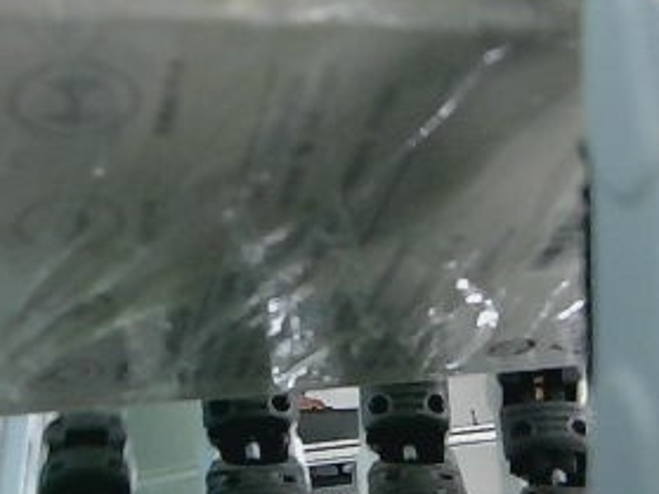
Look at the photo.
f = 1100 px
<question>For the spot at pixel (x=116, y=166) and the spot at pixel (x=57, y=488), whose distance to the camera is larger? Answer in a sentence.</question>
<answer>I think the spot at pixel (x=57, y=488).</answer>
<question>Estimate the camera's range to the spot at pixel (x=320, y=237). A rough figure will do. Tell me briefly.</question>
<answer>Roughly 131 mm from the viewpoint.</answer>
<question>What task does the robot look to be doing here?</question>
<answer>It looks like it's handling a plastic-covered item, maybe a package.</answer>
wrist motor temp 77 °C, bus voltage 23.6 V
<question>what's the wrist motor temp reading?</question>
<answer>77 °C</answer>
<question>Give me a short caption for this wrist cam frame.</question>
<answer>Shiny plastic-covered item close to camera</answer>
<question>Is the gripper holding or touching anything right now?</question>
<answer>It seems to be against a large item in clear, wrinkled plastic, right by the dark gripper parts along the bottom edge.</answer>
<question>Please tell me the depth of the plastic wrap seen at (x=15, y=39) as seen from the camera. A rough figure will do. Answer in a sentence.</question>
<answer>It's roughly 92 mm from the lens.</answer>
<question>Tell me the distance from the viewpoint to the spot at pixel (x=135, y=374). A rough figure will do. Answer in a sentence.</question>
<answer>It's 157 mm away.</answer>
